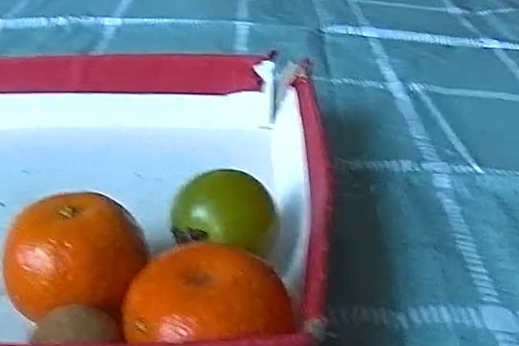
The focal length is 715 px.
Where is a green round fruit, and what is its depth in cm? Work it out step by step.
Pixel: (227, 212)
Edge pixels: (172, 199), (277, 217)
Size in the image = √((277 - 172)² + (217 - 199)²) = 107 px
Physical size ≈ 3.3 cm
Distance = focal length · physical size / size in the image = 715 · 3.3 / 107 = 22.1 cm
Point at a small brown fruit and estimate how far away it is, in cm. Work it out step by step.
Pixel: (75, 324)
Edge pixels: (34, 324), (117, 324)
Size in the image = 117 - 34 = 83 px
Physical size ≈ 2.2 cm
Distance = focal length · physical size / size in the image = 715 · 2.2 / 83 = 19.0 cm
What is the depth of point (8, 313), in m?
0.219
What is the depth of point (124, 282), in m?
0.197
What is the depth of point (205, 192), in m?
0.220
